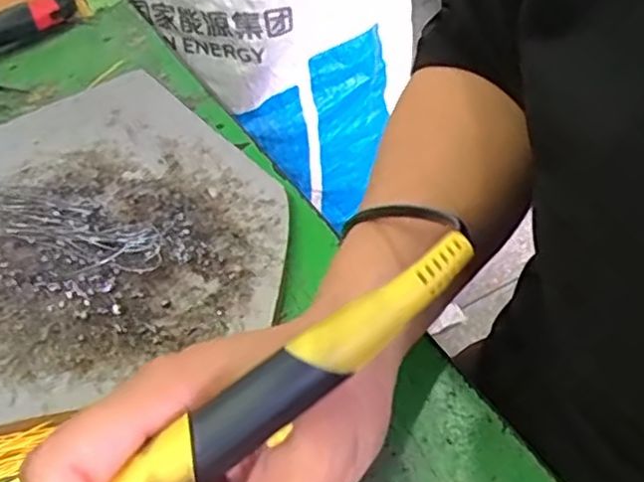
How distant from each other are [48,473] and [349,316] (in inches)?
3.34

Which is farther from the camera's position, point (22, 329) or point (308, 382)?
point (22, 329)

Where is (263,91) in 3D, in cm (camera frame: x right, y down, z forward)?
(-6.1, -15.4, 70.2)

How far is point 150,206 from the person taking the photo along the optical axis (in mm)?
369

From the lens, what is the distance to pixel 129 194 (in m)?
0.38

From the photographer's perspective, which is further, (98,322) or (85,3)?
(85,3)

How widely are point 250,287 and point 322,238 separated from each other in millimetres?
55

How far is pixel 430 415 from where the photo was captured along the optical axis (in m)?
0.27

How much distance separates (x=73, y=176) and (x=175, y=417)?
10.19 inches

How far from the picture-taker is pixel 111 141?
16.49 inches

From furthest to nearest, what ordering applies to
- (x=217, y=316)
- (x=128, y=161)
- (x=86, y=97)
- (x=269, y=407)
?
(x=86, y=97), (x=128, y=161), (x=217, y=316), (x=269, y=407)

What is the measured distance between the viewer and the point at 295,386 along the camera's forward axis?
0.17m

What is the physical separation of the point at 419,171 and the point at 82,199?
0.20 metres

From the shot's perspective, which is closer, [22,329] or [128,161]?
[22,329]

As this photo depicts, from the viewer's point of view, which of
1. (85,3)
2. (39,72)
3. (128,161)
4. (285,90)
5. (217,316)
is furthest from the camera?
(285,90)

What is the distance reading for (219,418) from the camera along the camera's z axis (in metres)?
0.17

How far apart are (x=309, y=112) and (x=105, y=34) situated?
25.5 cm

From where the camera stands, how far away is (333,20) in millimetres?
681

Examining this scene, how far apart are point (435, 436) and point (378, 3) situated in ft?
1.84

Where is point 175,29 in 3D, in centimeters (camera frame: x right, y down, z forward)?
(-14.6, -21.0, 67.5)

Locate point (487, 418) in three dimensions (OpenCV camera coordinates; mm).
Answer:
(67, 72, 266)

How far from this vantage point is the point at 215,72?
69.0 centimetres

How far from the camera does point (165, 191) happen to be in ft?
1.24
